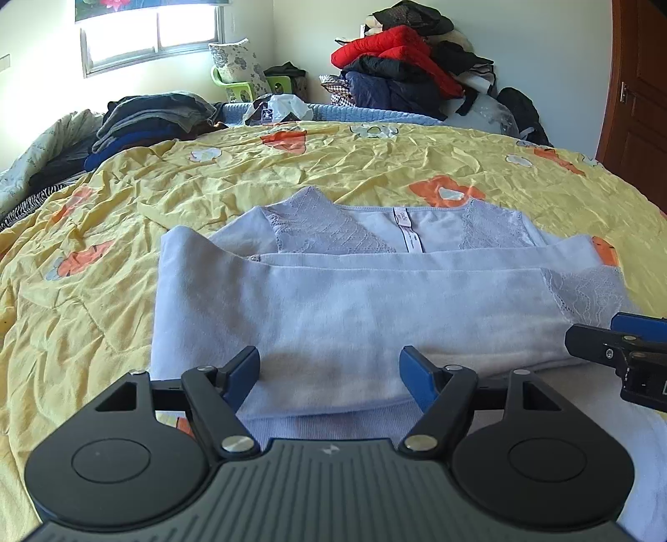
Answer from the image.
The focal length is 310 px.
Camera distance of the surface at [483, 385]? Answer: ~8.6cm
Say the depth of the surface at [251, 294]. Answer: ~20.0cm
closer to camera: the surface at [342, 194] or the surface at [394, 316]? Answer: the surface at [394, 316]
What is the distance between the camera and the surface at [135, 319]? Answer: ~20.0cm
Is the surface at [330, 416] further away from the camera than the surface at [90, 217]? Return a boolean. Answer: false
